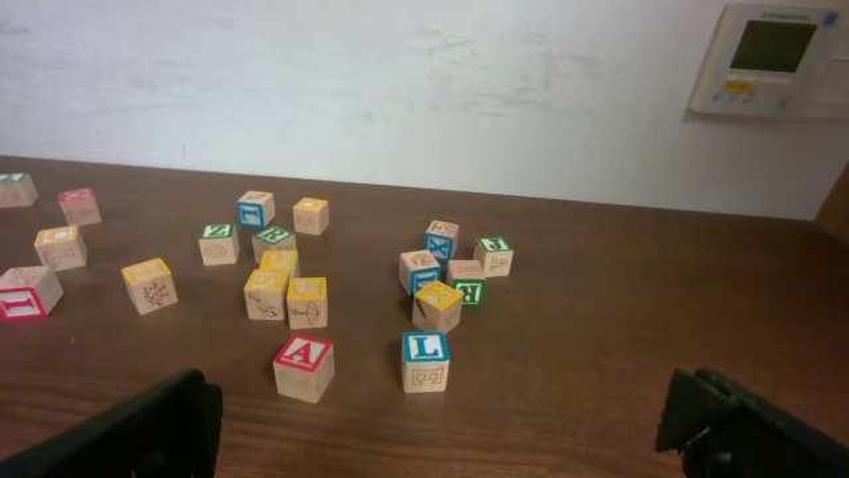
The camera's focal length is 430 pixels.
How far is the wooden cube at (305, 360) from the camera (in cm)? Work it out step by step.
Actual size ≈ 4.0 cm
Edge pixels: (296, 397), (311, 338)
Apparent size = √((311 − 296)² + (397 − 338)²) = 61 px
Depth = focal length × actual size ÷ apparent size = 430 × 4.0 ÷ 61 = 28.2 cm
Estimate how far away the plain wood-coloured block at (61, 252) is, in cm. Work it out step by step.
Actual size ≈ 3.7 cm
Edge pixels: (57, 229), (64, 268)
Apparent size = √((64 − 57)² + (268 − 229)²) = 40 px
Depth = focal length × actual size ÷ apparent size = 430 × 3.7 ÷ 40 = 39.8 cm
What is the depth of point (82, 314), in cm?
35.1
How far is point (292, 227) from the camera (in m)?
0.505
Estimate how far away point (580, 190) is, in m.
0.636
